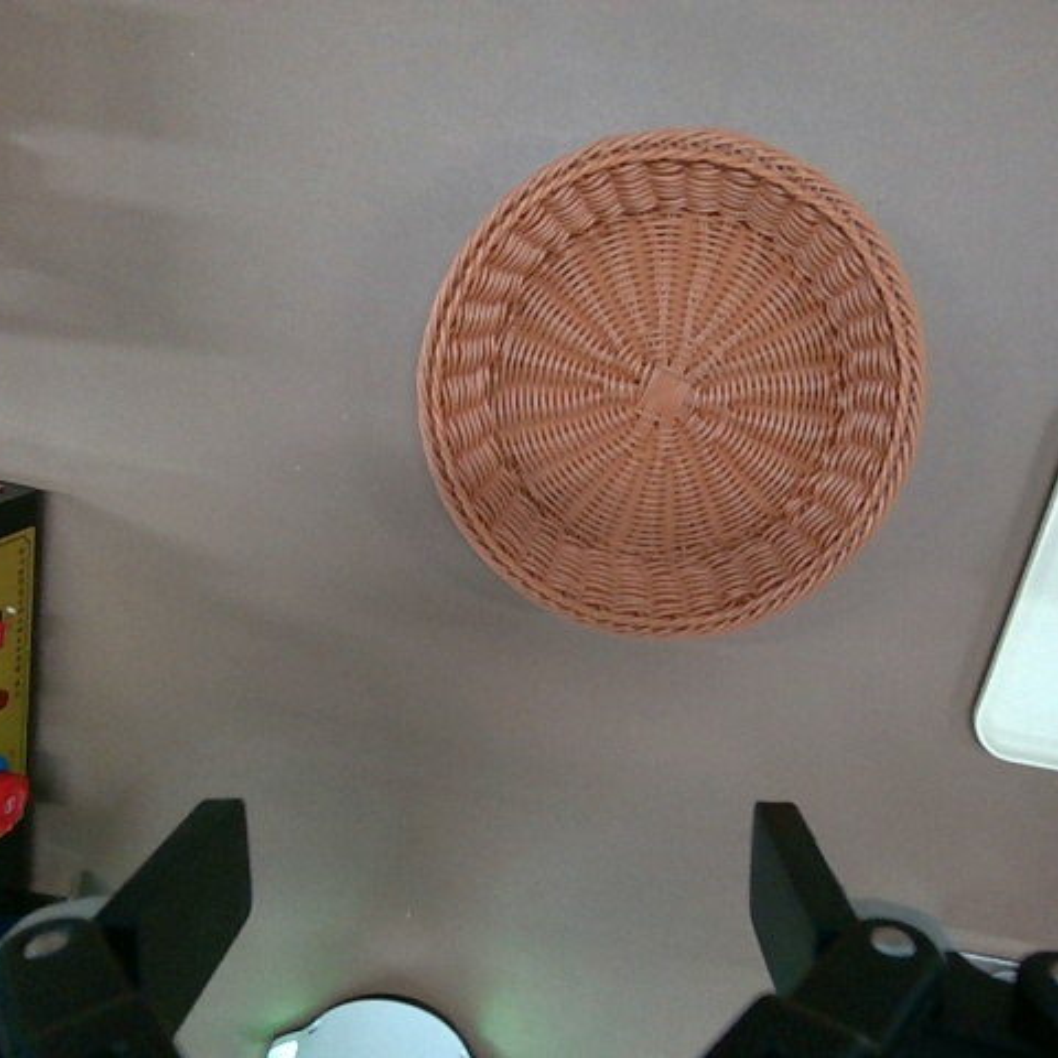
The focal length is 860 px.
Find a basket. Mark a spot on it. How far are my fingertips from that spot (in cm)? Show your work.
Where the fingertips would meet: pixel (506, 814), depth: about 16.3 cm
Basket: pixel (675, 369), depth: about 52.8 cm
Ahead = object depth - fingertip depth = 52.8 - 16.3 = 36.5 cm
Right of the fingertips: about 7.7 cm
Down from the fingertips: about -15.8 cm
Total distance = sqrt(ahead^2 + right^2 + down^2) = sqrt(36.5^2 + 7.7^2 + (-15.8)^2) = 40.5 cm
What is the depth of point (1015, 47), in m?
0.492
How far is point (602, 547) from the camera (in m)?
0.564
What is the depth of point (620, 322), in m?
0.524
